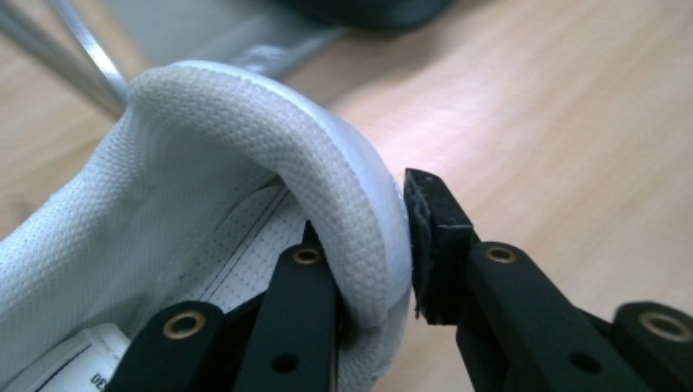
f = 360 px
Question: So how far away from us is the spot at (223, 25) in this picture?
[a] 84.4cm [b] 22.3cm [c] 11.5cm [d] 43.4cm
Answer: [b] 22.3cm

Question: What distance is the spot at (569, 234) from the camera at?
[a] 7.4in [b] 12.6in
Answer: [a] 7.4in

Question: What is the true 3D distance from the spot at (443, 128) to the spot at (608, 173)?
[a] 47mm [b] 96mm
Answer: [b] 96mm

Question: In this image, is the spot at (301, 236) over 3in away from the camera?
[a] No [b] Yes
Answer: [b] Yes

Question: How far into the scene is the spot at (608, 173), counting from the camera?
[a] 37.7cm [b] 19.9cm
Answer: [b] 19.9cm

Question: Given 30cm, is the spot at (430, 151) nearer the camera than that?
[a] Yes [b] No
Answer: [a] Yes

